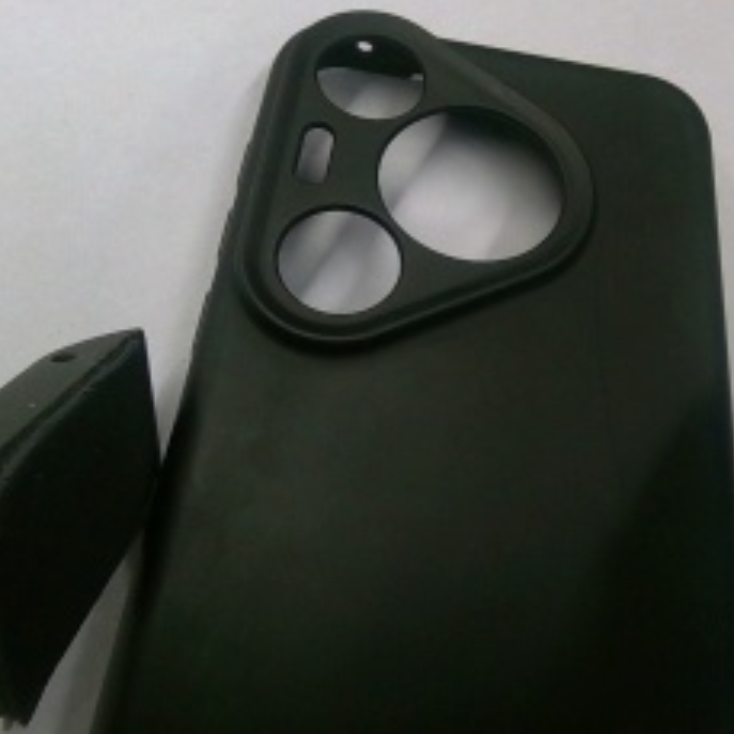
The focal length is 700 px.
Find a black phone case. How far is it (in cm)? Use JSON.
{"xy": [447, 530], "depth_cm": 8.8}
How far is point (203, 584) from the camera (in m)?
0.08
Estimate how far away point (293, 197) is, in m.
0.10
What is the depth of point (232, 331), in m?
0.10
